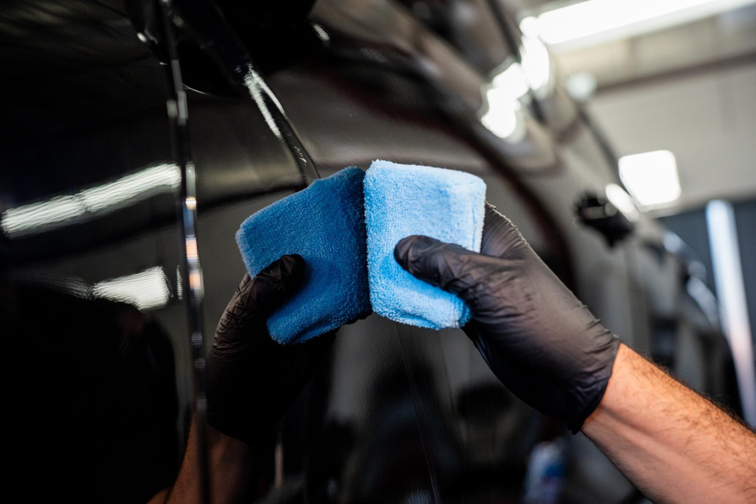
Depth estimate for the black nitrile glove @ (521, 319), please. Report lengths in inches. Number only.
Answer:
16.9
